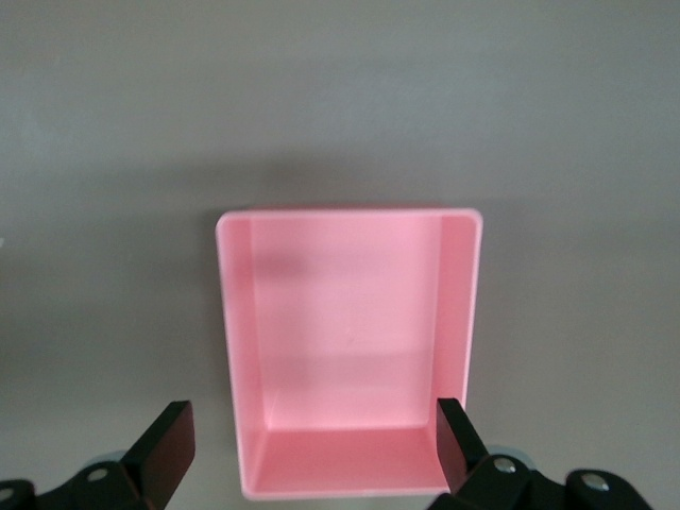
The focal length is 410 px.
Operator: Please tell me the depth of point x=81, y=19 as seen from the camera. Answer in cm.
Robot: 40.7
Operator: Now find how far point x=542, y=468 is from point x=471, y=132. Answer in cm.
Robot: 47.6
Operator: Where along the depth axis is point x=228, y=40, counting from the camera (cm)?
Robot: 41.5
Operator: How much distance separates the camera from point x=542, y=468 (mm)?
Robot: 577
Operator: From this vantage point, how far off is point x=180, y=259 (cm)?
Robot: 47.8
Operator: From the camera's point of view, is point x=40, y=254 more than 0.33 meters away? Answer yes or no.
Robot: Yes
